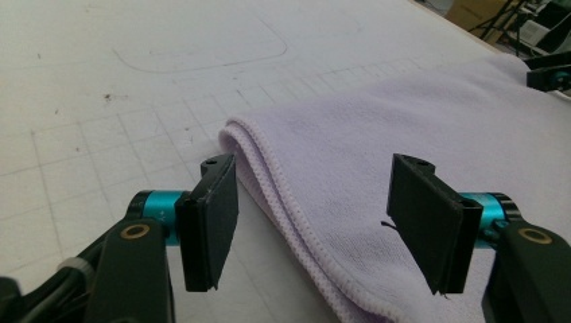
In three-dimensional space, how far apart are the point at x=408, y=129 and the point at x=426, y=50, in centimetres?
Just about 21.5 cm.
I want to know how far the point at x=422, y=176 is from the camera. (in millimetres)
84 mm.
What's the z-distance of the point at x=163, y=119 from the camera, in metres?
0.171 m from the camera.
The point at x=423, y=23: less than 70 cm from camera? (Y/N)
Y
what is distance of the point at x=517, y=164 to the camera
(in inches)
It's roughly 8.7 in from the lens.
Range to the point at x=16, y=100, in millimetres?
152 mm, roughly.
